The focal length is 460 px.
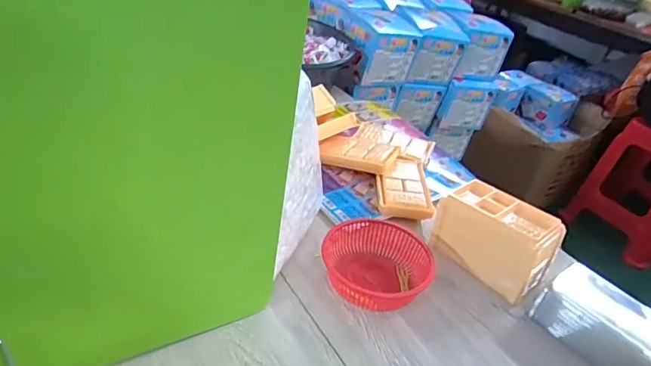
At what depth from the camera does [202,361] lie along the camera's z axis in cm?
46.6

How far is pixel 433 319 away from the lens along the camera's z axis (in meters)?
0.55

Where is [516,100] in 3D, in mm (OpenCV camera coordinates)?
(967, -414, 2339)

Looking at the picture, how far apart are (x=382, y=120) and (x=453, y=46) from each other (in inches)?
14.89

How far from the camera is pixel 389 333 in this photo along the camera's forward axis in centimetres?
52.1

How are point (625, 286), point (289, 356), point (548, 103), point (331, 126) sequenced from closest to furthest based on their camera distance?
point (289, 356)
point (331, 126)
point (625, 286)
point (548, 103)

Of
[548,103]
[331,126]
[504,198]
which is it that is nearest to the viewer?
[504,198]

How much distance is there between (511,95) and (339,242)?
6.448 ft

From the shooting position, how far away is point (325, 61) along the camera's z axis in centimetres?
94.0

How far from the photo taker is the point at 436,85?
50.90 inches

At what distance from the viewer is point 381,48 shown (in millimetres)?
1075

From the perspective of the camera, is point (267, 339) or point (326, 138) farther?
point (326, 138)

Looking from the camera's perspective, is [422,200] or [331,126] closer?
[422,200]

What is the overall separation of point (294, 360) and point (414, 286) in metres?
0.19

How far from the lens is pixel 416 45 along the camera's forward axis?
1.15 m

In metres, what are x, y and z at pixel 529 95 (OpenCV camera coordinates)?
(1.054, -0.452, 2.398)

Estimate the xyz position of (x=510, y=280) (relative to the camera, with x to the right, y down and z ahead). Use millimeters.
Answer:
(234, 123, 586)

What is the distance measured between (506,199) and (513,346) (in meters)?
0.20

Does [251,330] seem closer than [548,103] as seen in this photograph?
Yes

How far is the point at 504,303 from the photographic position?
0.59 meters

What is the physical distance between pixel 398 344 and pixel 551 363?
0.18 meters

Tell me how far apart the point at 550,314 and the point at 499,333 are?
6.6 cm

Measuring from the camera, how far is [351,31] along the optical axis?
1102 millimetres
